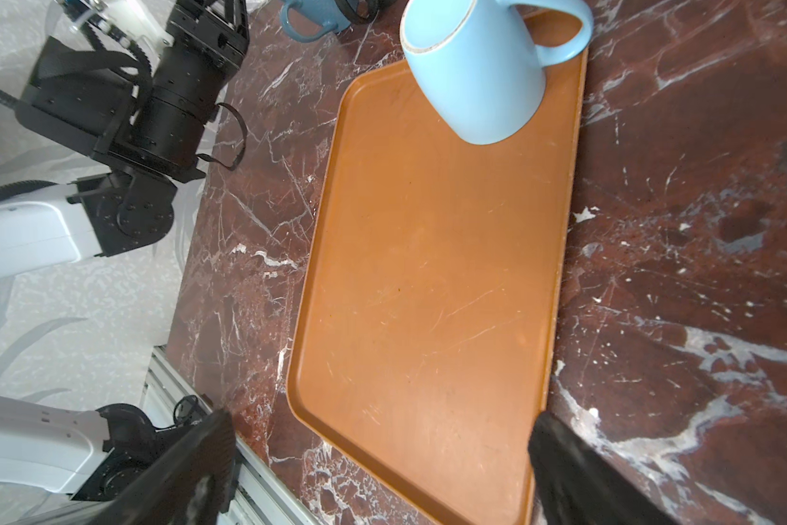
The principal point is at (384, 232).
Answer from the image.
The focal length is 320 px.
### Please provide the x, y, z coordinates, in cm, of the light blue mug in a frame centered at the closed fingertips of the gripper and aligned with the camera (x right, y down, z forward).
[6.3, -16.1, 10.6]

